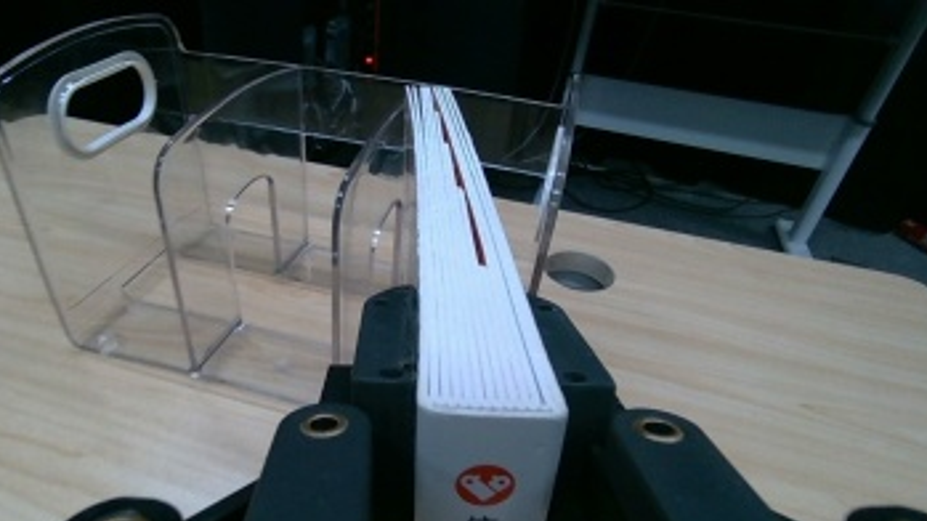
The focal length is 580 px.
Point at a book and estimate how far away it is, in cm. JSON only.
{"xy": [474, 330], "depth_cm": 8.1}
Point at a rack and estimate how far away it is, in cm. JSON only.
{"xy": [251, 253], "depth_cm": 39.7}
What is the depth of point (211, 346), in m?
0.309
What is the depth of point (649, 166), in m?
2.032
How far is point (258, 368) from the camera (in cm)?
31.4
